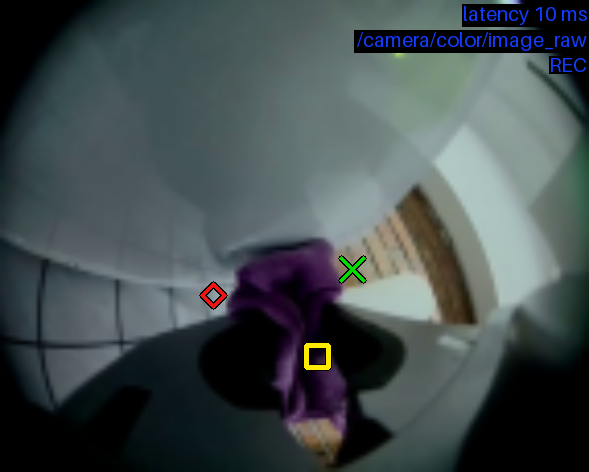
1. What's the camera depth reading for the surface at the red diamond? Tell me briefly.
Depth: 21.7 cm.
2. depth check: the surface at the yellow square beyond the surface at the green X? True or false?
False
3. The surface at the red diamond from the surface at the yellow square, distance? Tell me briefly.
About 21.7 cm apart.
